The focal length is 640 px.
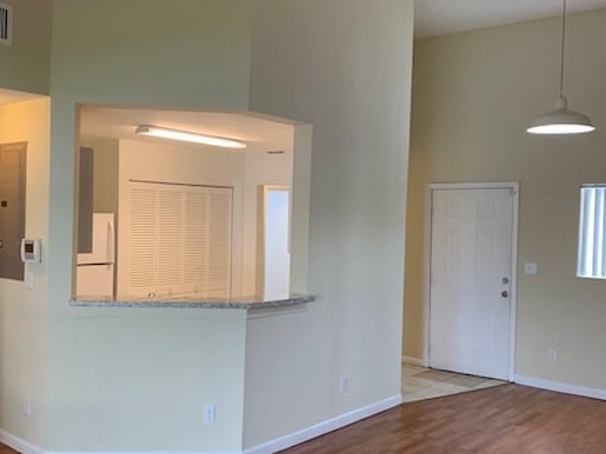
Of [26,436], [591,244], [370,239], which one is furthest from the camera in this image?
[591,244]

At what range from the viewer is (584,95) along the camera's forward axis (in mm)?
5944

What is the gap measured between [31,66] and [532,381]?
519 centimetres

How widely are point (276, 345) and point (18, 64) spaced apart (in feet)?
7.59

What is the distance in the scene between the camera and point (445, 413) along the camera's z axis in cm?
529

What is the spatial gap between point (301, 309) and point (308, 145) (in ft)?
3.67

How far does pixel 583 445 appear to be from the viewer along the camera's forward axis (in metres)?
4.64

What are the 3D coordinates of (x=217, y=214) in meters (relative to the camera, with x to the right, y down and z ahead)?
(-0.88, -0.13, 6.50)

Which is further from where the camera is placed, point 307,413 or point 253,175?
point 253,175

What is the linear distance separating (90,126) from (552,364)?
4.67m

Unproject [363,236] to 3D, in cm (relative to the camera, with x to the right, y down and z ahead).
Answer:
(46, 8, 496)

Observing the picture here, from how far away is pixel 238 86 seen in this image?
383 centimetres

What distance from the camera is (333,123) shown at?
4559mm

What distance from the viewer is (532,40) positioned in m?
6.25

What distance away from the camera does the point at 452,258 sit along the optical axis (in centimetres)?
673

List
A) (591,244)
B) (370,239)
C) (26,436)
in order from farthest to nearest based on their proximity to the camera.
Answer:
(591,244)
(370,239)
(26,436)

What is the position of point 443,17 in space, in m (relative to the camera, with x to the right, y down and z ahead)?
(1.35, -2.02, 6.33)

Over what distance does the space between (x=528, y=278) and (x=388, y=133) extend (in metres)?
2.18

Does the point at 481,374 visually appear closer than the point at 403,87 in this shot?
No

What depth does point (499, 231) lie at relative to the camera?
6.42 m

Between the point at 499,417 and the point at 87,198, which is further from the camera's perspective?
the point at 499,417

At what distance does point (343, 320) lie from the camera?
476 centimetres

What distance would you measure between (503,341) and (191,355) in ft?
12.2
